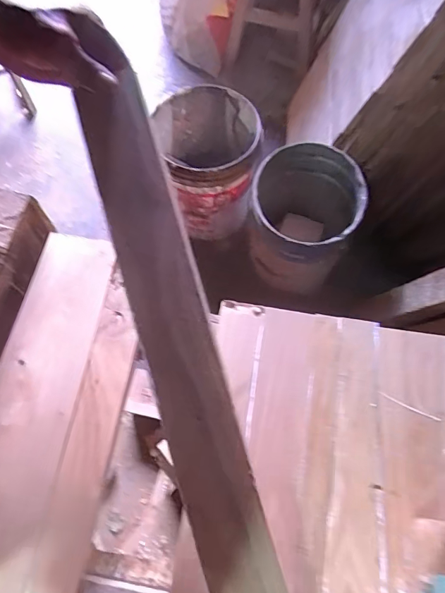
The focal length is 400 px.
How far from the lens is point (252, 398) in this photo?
19.45 inches

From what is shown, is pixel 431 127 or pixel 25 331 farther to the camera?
pixel 431 127

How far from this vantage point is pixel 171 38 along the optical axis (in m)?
1.925

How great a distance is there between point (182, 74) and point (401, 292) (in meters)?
1.515

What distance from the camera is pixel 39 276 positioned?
1.835 feet

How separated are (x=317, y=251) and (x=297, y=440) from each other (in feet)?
2.061

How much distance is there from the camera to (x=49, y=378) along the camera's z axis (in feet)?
1.651

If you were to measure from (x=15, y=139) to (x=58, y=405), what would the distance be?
1536mm

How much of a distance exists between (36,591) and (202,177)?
36.16 inches

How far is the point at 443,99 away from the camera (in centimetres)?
87.4

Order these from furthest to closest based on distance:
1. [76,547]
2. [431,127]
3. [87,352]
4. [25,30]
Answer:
1. [431,127]
2. [87,352]
3. [76,547]
4. [25,30]

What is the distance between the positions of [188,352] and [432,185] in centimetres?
98.4

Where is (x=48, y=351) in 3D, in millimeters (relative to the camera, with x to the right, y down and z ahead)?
(-224, 71, 518)

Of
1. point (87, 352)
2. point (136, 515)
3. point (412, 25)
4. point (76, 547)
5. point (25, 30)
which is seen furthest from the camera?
point (136, 515)

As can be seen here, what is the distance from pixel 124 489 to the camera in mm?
1099

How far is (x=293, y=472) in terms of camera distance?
1.514 ft

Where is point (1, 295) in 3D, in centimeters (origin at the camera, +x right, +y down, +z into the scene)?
(-28.9, -0.1, 52.7)

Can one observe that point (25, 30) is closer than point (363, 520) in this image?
Yes

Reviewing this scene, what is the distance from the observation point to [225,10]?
1732 mm

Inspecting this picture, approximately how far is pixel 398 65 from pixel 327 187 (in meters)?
0.375

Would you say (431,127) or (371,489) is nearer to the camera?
(371,489)

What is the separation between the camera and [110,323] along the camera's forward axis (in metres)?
0.533

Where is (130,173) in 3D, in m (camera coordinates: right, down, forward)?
(-0.093, -0.124, 0.405)
